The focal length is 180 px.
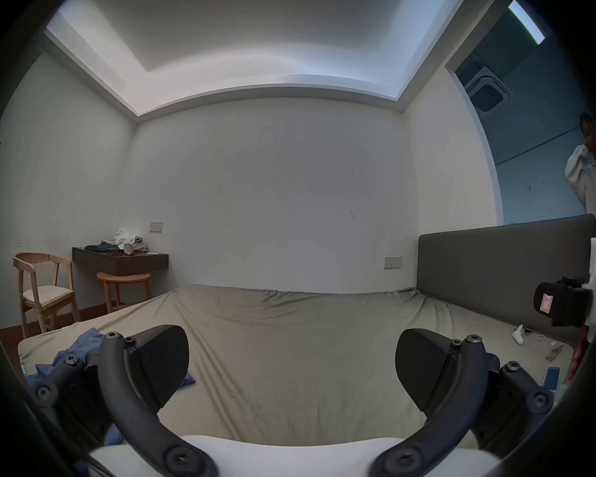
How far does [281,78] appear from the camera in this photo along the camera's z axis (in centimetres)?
147.4

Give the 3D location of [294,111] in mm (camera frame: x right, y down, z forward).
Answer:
(-26, -1261, 1550)

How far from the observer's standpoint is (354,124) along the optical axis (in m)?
1.543

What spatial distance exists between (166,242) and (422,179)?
2.488m

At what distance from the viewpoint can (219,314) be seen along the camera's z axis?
2.872 ft

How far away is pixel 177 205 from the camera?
4.842 feet

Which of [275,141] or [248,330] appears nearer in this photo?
[248,330]

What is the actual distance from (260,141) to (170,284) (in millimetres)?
1599

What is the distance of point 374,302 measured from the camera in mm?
1196

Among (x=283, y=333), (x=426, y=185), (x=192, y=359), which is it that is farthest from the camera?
(x=426, y=185)

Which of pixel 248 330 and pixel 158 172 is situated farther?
pixel 158 172

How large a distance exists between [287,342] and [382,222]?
1269 mm

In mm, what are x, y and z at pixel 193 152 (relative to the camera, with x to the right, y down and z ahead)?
(-1042, -861, 1507)

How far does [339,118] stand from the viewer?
5.076 feet

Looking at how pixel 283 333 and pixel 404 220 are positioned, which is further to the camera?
pixel 404 220

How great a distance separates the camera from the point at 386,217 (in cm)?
149.9

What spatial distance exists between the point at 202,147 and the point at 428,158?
7.005 ft

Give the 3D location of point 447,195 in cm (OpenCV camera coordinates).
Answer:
(117.2, -33.3, 110.6)

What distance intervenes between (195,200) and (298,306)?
1.272 metres

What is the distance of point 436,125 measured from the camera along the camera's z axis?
1090mm

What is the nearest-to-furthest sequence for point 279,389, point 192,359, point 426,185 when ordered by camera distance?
point 279,389, point 192,359, point 426,185

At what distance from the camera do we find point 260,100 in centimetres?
155.8

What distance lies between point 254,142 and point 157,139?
1.252 meters
